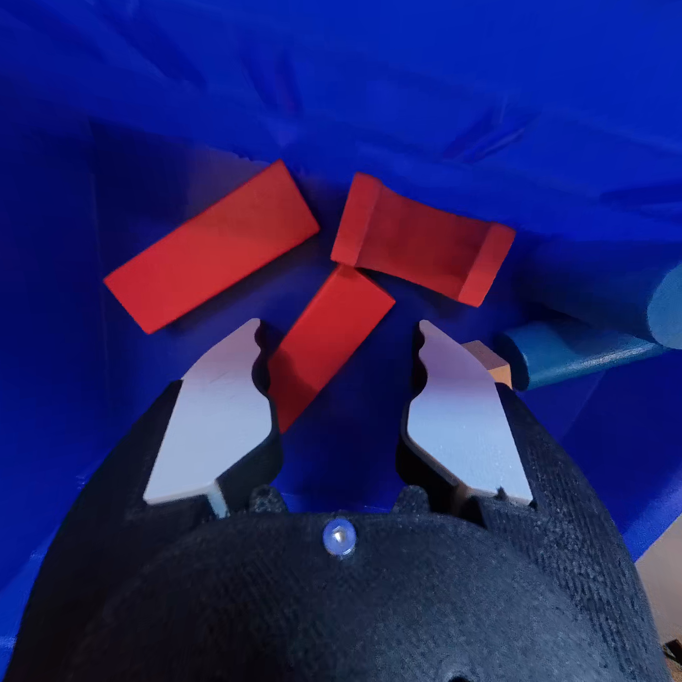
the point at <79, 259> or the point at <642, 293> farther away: point at <79, 259>
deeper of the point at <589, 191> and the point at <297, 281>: point at <297, 281>
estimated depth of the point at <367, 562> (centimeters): 4.7
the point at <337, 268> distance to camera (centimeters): 12.2
